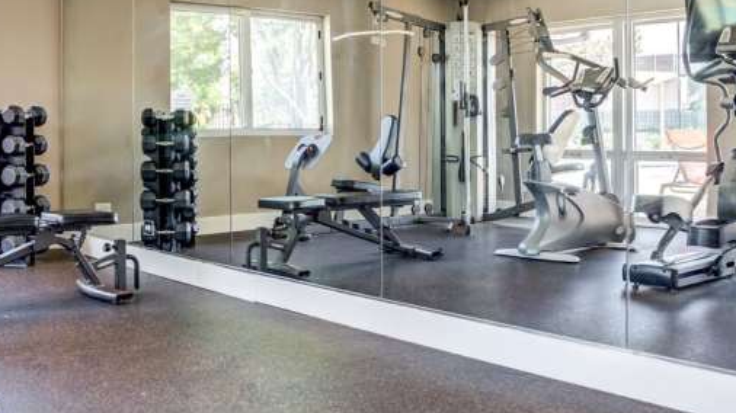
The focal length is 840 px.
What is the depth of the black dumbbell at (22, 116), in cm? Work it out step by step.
Edge pixels: (2, 116), (48, 116)
True span ≈ 34.9 cm
Span in the image = 48 - 2 = 46 px
Distance = focal length * true span / span in the image = 840 * 34.9 / 46 = 637.3 cm
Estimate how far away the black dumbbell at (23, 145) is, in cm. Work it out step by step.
Edge pixels: (1, 145), (49, 145)
True span ≈ 36.2 cm
Span in the image = 49 - 1 = 48 px
Distance = focal length * true span / span in the image = 840 * 36.2 / 48 = 633.5 cm
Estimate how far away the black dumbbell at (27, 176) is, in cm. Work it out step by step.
Edge pixels: (0, 176), (50, 175)
True span ≈ 39.3 cm
Span in the image = sqrt((50 - 0)^2 + (176 - 175)^2) = 50 px
Distance = focal length * true span / span in the image = 840 * 39.3 / 50 = 660.2 cm
